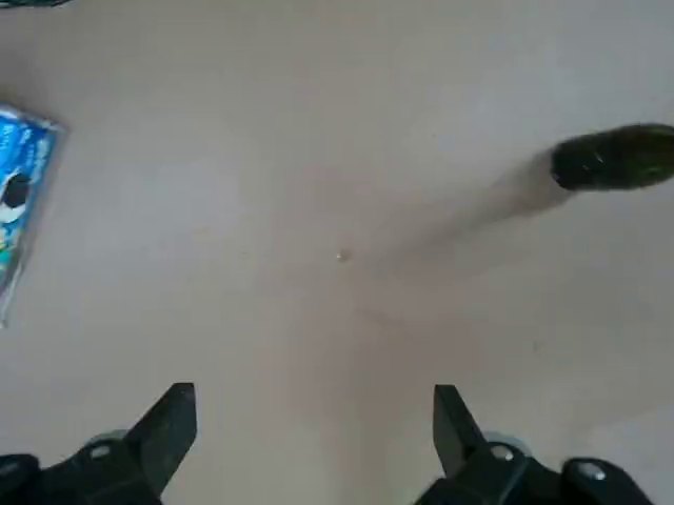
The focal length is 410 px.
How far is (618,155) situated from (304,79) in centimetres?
43.5

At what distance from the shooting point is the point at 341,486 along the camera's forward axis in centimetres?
68.4

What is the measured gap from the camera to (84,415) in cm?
62.5

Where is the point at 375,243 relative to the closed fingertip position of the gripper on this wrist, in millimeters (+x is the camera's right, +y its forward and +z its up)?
(65, 480, 74)

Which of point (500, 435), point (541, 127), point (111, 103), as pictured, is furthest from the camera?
point (500, 435)

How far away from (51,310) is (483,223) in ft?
2.205

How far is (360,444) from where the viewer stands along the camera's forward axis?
2.223ft

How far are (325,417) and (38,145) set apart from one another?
0.571 metres

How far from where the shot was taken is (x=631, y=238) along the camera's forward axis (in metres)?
0.679

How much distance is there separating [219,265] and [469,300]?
39.8cm

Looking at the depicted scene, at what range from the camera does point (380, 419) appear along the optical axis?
2.215ft

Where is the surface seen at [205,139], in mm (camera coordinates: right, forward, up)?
(-192, 590, 172)

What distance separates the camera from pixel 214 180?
0.599 meters

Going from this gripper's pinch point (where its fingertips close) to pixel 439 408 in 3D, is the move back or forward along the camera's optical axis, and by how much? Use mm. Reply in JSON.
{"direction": "back", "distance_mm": 27}

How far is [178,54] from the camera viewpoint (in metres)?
0.570

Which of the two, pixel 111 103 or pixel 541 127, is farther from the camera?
pixel 541 127

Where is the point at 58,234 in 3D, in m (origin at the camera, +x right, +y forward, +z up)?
(-0.406, 0.586, 0.035)

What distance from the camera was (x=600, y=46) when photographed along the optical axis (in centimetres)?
63.1

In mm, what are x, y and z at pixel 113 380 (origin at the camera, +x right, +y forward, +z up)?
(-346, 623, -188)

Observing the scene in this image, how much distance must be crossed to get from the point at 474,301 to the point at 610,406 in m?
0.328

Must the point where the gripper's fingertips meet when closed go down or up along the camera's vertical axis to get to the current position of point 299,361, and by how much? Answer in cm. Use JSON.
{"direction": "down", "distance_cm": 11.3}

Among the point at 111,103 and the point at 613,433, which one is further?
the point at 613,433

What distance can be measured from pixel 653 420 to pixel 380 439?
0.499 meters

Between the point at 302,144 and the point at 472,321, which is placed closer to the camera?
the point at 302,144

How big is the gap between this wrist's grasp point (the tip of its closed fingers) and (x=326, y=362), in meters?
0.510

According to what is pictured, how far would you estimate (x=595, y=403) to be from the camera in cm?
71.3

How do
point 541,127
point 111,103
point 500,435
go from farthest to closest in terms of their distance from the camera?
point 500,435 → point 541,127 → point 111,103
